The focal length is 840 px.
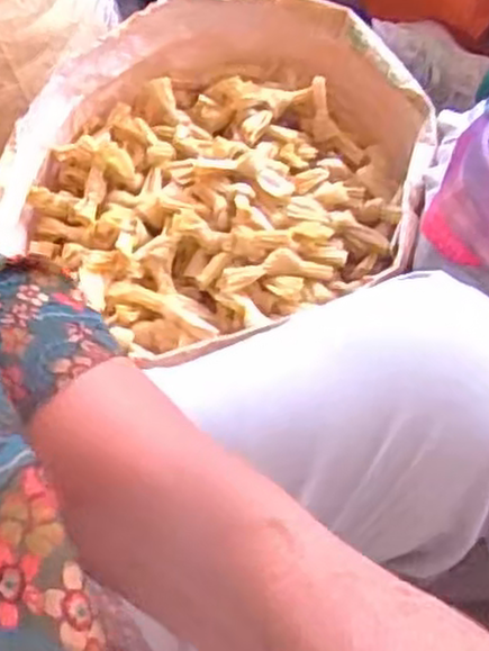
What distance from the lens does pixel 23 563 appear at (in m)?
0.161

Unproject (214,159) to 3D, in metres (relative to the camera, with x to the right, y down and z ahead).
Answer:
(-0.025, -0.134, 0.668)

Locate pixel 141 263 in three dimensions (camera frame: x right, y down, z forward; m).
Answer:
(-0.079, -0.047, 0.631)

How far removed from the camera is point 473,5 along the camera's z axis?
1.184 m

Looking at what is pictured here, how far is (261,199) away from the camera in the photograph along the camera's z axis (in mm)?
633

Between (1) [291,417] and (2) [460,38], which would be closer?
(1) [291,417]

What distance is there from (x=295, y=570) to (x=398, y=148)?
1.714ft

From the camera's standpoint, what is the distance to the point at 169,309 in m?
0.593

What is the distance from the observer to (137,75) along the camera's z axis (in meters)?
0.724

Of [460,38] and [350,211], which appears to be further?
[460,38]

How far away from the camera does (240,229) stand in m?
0.608

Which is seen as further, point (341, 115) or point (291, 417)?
point (341, 115)

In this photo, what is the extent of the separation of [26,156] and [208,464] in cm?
42.5

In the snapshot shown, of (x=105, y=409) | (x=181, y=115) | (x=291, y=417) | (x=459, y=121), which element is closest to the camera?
(x=105, y=409)

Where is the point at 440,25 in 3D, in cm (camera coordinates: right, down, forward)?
(27.2, -41.9, 117.5)

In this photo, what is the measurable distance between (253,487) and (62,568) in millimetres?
97

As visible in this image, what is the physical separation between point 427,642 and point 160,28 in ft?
2.004

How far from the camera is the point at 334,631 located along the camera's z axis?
21.3 centimetres

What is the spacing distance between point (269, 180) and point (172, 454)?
1.338 feet

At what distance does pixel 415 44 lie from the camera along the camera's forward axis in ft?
3.875

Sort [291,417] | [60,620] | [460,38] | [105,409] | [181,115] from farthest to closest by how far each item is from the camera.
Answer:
[460,38] → [181,115] → [291,417] → [105,409] → [60,620]

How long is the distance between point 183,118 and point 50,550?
0.579 m

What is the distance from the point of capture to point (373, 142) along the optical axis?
0.718 m
